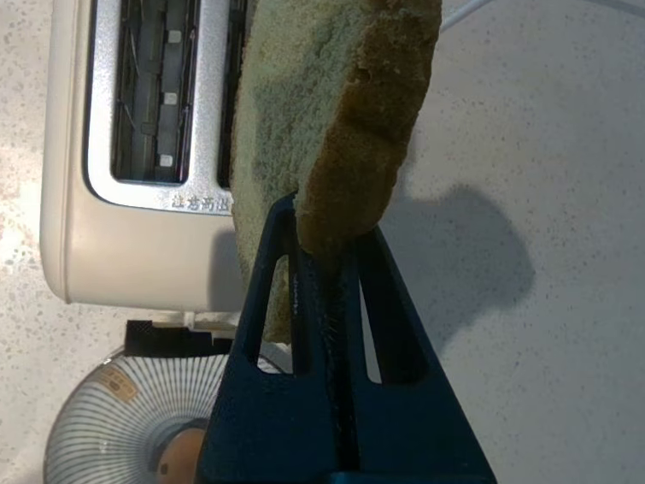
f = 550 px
Depth comparison between the point at (501, 144) and the point at (96, 310): which is farther?
Answer: the point at (501, 144)
Depth comparison between the point at (200, 369) and the point at (570, 98): which is farther?
Answer: the point at (570, 98)
Depth comparison between the point at (57, 373) and the point at (615, 258): which is farther?
Answer: the point at (615, 258)
